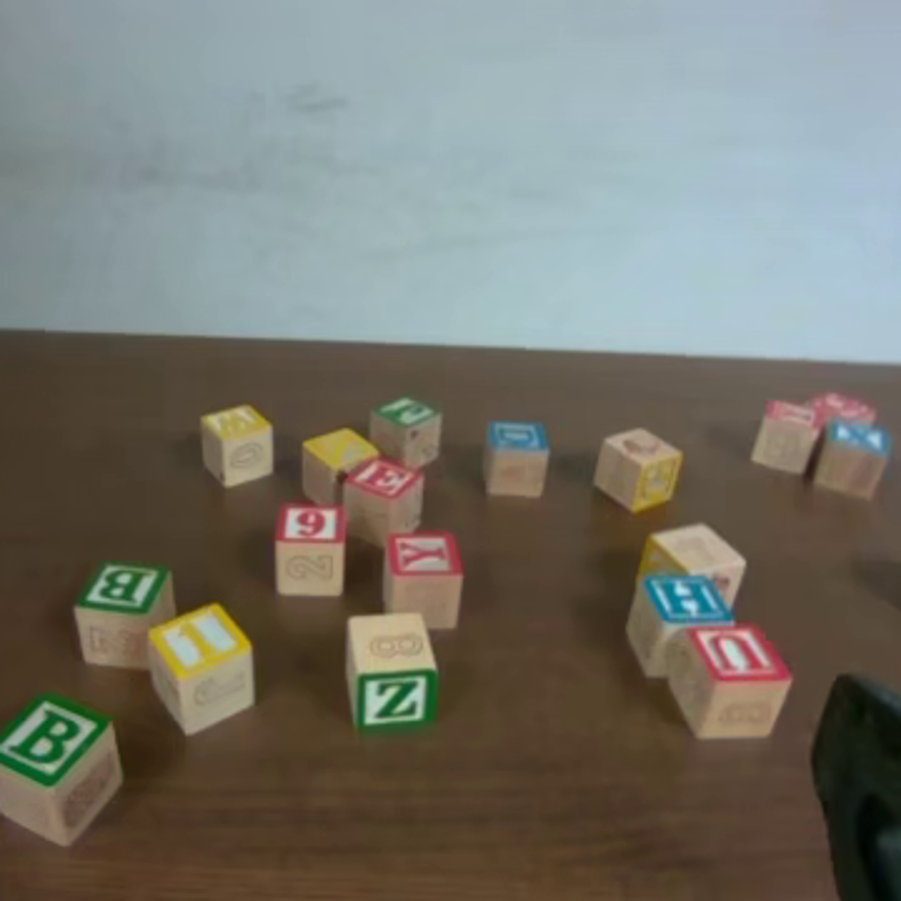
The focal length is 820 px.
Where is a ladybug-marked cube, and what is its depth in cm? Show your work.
Position in the image: (51, 762)
Opposite edges: (6, 817), (105, 718)
Size in pixels = sqrt((105 - 6)^2 + (817 - 718)^2) = 140 px
Actual size ≈ 4.5 cm
Distance from the camera = focal length * actual size / size in pixels = 820 * 4.5 / 140 = 26.4 cm
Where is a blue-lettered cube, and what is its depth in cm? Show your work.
Position in the image: (679, 601)
Opposite edges: (629, 645), (712, 581)
Size in pixels = sqrt((712 - 629)^2 + (645 - 581)^2) = 105 px
Actual size ≈ 4.4 cm
Distance from the camera = focal length * actual size / size in pixels = 820 * 4.4 / 105 = 34.4 cm
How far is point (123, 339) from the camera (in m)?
0.622
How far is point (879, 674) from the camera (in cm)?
34.2
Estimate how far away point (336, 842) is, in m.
0.268
